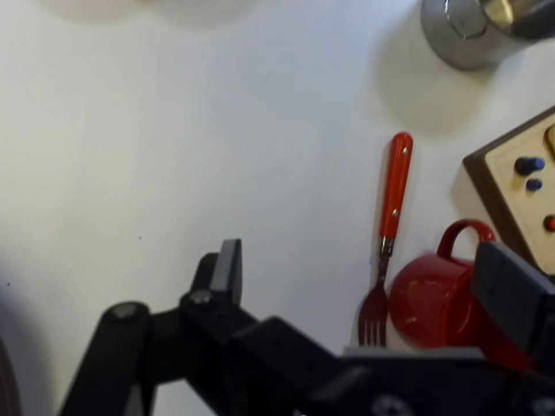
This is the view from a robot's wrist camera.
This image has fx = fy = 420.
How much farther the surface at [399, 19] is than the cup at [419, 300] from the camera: 2.2 in.
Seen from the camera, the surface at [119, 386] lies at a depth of 3.3 in.
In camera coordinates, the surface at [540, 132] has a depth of 13.6 in.
